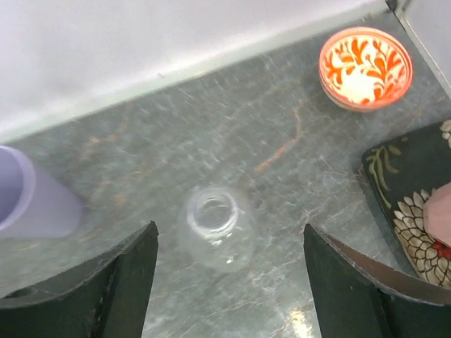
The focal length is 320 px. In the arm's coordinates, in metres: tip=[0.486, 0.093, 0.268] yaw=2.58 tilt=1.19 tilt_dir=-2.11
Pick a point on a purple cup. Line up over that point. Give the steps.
Purple cup: pixel (23, 203)
Where the gripper would land: (243, 269)
Error right in the picture: about -0.197 m
Error up in the picture: about 0.051 m
Picture right, in the arm's axes = (cos(yaw), sin(yaw)) = (cos(2.58), sin(2.58)) = (-0.846, 0.533)
Picture up, in the arm's axes = (-sin(yaw), cos(yaw)) = (-0.533, -0.846)
Move = error right * picture right + error up * picture up = -0.197 * (-0.846, 0.533) + 0.051 * (-0.533, -0.846) = (0.139, -0.148) m
Target = tip + move = (0.486, 0.093) + (0.139, -0.148) = (0.625, -0.055) m
Length of the move = sqrt(0.139^2 + (-0.148)^2) = 0.203 m
Already lined up (within 0.02 m)? 0.203 >= 0.02, so no
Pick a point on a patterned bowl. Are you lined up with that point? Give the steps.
Patterned bowl: pixel (364, 64)
Where the gripper would land: (243, 269)
Error right in the picture: about 0.172 m
Error up in the picture: about 0.270 m
Picture right, in the arm's axes = (cos(yaw), sin(yaw)) = (cos(2.58), sin(2.58)) = (-0.846, 0.533)
Picture up, in the arm's axes = (-sin(yaw), cos(yaw)) = (-0.533, -0.846)
Move = error right * picture right + error up * picture up = 0.172 * (-0.846, 0.533) + 0.270 * (-0.533, -0.846) = (-0.289, -0.137) m
Target = tip + move = (0.486, 0.093) + (-0.289, -0.137) = (0.197, -0.044) m
Length of the move = sqrt((-0.289)^2 + (-0.137)^2) = 0.320 m
Lined up (within 0.02 m)? 0.320 >= 0.02, so no
